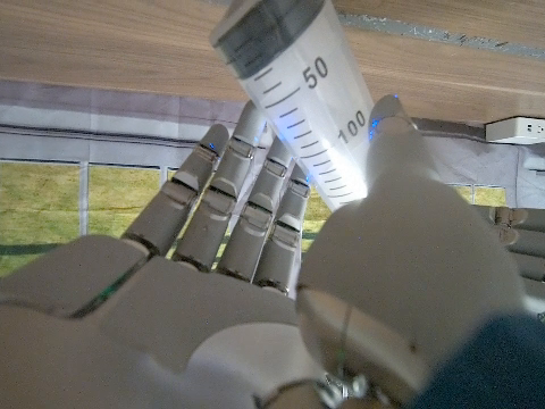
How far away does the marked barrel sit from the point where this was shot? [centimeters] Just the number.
10.4
